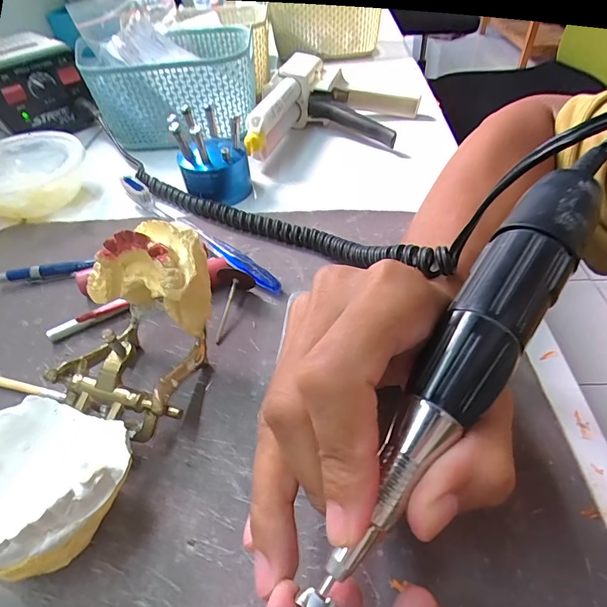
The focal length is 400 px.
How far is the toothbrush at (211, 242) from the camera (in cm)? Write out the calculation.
Edges: (120, 180), (281, 292)
Physical span parallel to the image plane ≈ 14.8 cm
Apparent span = √((281 - 120)² + (292 - 180)²) = 196 px
Distance = focal length · physical span / apparent span = 400 · 14.8 / 196 = 30.2 cm
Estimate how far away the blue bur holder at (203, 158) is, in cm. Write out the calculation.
Edges: (209, 104), (229, 205)
Physical span parallel to the image plane ≈ 8.8 cm
Apparent span = √((229 - 209)² + (205 - 104)²) = 103 px
Distance = focal length · physical span / apparent span = 400 · 8.8 / 103 = 34.2 cm
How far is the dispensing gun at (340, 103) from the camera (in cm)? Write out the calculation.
Edges: (248, 114), (417, 114)
Physical span parallel to the image plane ≈ 17.2 cm
Apparent span = 417 - 248 = 169 px
Distance = focal length · physical span / apparent span = 400 · 17.2 / 169 = 40.7 cm
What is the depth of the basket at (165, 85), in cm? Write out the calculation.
Edges: (76, 65), (253, 49)
Physical span parallel to the image plane ≈ 19.4 cm
Apparent span = √((253 - 76)² + (65 - 49)²) = 178 px
Distance = focal length · physical span / apparent span = 400 · 19.4 / 178 = 43.6 cm
